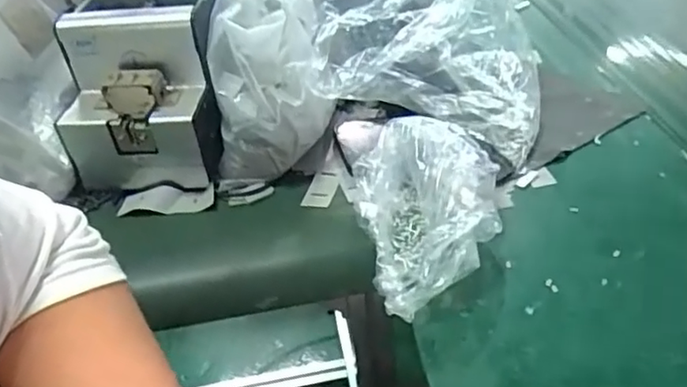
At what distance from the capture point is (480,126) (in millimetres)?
579

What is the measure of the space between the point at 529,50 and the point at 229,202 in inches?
15.46

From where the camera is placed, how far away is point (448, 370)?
1.373 feet

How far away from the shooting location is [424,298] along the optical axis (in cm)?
44.1

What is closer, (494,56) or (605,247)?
(605,247)

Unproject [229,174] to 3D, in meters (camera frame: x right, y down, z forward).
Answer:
(-0.103, -0.017, 0.563)

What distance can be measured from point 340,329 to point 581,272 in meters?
0.913

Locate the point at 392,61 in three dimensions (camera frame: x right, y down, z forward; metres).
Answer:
(0.044, -0.121, 0.570)

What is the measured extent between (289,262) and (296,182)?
92mm

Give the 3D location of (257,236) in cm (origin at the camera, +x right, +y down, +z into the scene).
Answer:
(-7.4, 3.7, 53.4)

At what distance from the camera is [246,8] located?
0.585m

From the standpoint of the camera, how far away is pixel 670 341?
0.414m

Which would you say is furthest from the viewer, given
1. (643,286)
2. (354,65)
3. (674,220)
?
(354,65)

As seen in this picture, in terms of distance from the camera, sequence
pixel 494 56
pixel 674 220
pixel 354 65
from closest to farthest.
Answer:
pixel 674 220 → pixel 354 65 → pixel 494 56

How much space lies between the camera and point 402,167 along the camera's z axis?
21.05 inches

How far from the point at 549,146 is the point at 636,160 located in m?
0.078

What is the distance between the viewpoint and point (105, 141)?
0.573 metres

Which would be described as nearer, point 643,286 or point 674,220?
point 643,286

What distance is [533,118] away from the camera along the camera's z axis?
1.981 feet

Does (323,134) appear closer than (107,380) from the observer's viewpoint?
No

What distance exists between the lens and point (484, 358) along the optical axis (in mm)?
420

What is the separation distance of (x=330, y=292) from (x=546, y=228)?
18.4 cm

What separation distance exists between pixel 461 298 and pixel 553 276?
72mm
